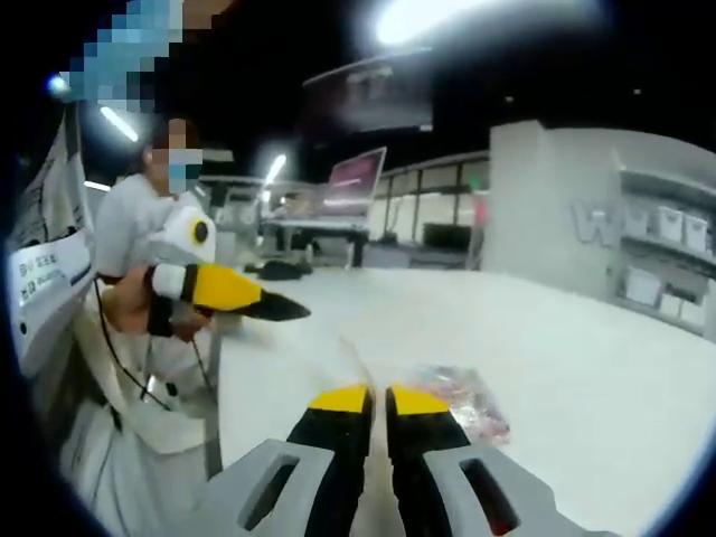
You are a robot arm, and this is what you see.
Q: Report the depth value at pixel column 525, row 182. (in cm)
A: 217.1 centimeters
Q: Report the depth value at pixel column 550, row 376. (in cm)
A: 18.7 centimeters
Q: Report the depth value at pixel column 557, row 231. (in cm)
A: 186.9 centimeters
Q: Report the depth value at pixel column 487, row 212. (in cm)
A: 267.1 centimeters
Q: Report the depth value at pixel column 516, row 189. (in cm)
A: 228.5 centimeters
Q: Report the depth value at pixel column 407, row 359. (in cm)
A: 22.5 centimeters
